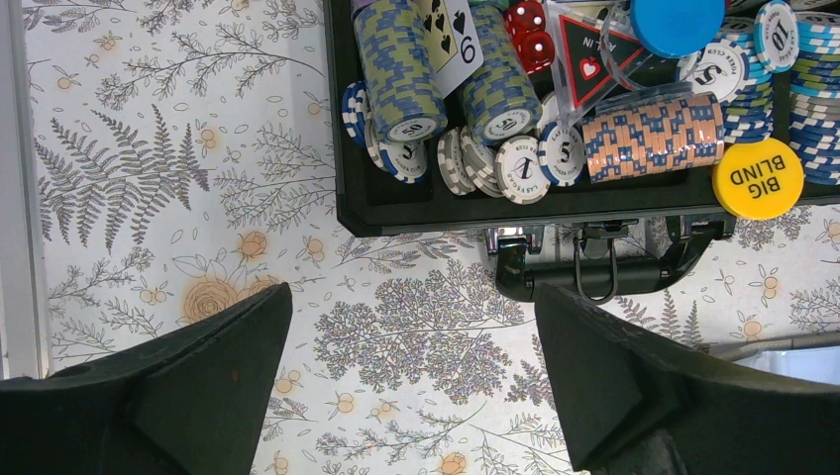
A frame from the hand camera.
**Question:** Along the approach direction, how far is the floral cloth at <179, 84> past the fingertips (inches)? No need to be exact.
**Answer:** Close to 8 inches.

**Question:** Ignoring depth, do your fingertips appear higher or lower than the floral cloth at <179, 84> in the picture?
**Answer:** The fingertips are lower in the picture.

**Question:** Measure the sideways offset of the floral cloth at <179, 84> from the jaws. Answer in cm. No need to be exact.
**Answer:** Looks like 17 centimetres to the left.

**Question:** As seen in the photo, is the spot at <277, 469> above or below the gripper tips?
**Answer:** The spot at <277, 469> appears below the gripper tips in the photo.

